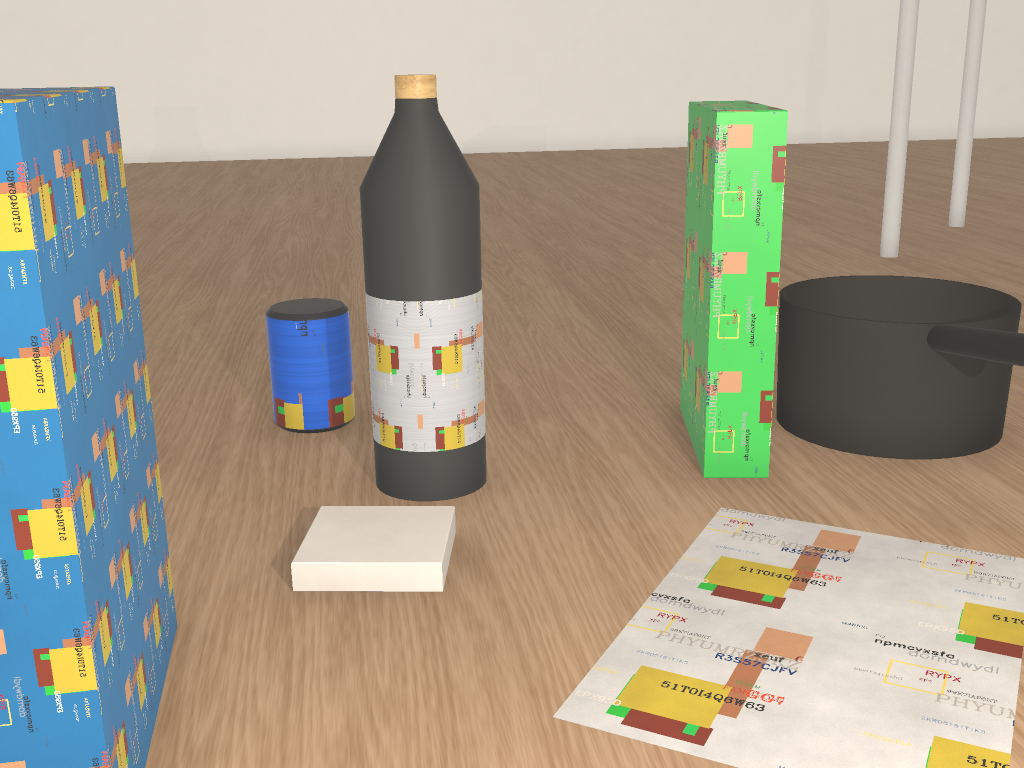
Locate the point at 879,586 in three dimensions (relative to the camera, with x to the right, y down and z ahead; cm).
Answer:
(23.1, 12.7, 68.9)

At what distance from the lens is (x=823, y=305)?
105.3 cm

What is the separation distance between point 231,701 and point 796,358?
1.864ft

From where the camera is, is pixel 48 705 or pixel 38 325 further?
pixel 48 705

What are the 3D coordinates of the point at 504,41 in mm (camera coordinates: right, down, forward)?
(-25, -1165, 3735)

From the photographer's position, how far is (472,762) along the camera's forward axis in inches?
20.65

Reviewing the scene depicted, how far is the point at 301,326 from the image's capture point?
37.71 inches

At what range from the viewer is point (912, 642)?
24.54 inches

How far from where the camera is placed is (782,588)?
0.689 m

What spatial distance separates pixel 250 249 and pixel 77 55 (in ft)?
6.658

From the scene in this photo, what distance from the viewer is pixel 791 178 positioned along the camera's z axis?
290.3cm

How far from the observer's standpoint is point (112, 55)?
140.60 inches

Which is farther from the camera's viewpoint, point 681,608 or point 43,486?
point 681,608

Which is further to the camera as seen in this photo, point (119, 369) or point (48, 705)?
point (119, 369)

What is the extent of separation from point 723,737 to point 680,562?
0.638ft

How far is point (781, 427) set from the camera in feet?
3.228

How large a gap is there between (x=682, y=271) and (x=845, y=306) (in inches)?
25.34
